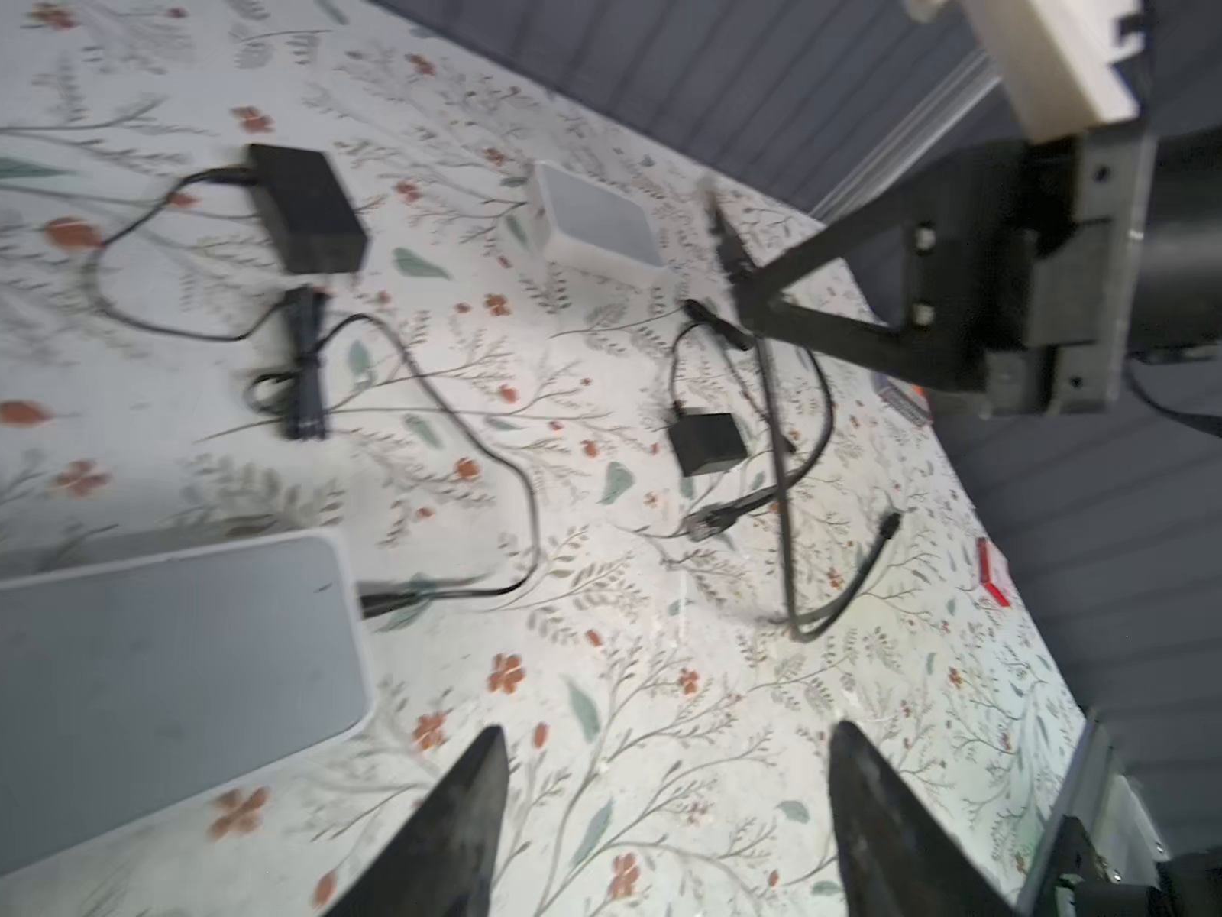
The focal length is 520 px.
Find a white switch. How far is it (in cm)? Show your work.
Position in the image: (132, 675)
Edges: (115, 562), (157, 812)
Span in the image = √((157 − 115)² + (812 − 562)²) = 254 px
Real span ≈ 6.8 cm
Distance from the camera = focal length × real span ÷ span in the image = 520 × 6.8 ÷ 254 = 13.9 cm
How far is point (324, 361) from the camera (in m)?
0.237
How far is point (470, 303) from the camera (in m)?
0.304
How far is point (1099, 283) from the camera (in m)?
0.124
